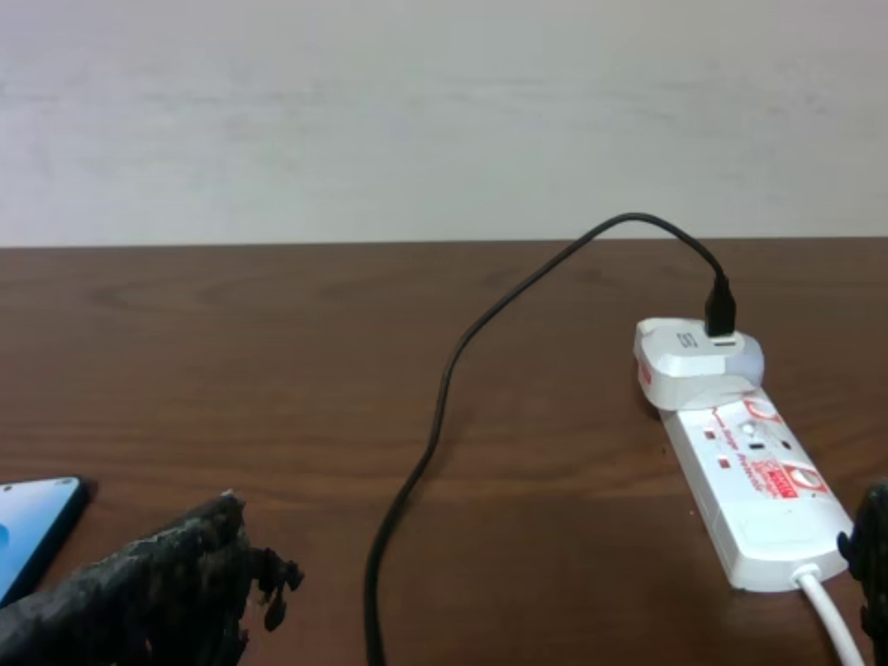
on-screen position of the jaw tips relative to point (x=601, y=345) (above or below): below
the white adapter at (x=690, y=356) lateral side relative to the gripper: right
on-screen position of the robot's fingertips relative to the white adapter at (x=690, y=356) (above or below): below
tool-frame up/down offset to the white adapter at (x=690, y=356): 8.4 cm down
